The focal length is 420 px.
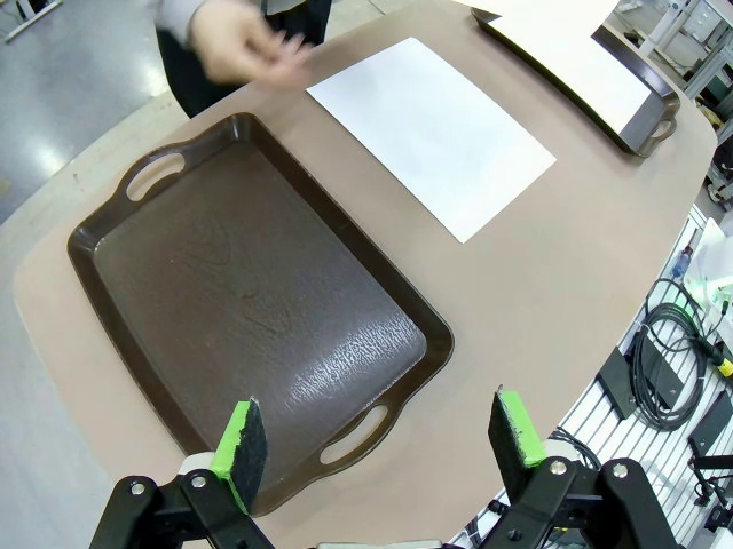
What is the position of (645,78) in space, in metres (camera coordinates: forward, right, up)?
(0.616, 0.557, 0.400)

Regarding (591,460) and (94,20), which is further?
(94,20)

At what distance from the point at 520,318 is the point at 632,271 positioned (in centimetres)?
20.4

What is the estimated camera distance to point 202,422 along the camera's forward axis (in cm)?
38.8

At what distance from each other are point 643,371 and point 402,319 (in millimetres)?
473

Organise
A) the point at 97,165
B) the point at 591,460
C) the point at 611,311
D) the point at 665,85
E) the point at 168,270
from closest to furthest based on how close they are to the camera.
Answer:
the point at 168,270 < the point at 611,311 < the point at 591,460 < the point at 665,85 < the point at 97,165

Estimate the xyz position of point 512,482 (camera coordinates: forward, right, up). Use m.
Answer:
(0.107, 0.044, -0.060)

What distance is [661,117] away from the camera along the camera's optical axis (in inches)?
23.36

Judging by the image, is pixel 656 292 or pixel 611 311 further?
pixel 656 292

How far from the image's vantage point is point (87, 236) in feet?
1.389

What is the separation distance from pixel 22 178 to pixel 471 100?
1805mm

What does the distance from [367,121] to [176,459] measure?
1.537ft

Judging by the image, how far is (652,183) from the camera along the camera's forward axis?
0.548 m

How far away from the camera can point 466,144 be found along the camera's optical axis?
1.720 ft

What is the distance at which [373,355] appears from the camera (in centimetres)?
42.7

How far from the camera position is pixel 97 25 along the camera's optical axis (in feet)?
5.267

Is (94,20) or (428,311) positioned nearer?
(428,311)

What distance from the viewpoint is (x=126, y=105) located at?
4.742 feet

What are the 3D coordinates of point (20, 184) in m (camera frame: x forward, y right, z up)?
(1.299, -1.475, 0.408)

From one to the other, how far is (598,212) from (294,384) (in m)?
0.462

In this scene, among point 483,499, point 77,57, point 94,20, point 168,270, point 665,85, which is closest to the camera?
point 483,499

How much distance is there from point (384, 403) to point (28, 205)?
5.628 feet

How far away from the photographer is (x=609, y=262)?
494 mm
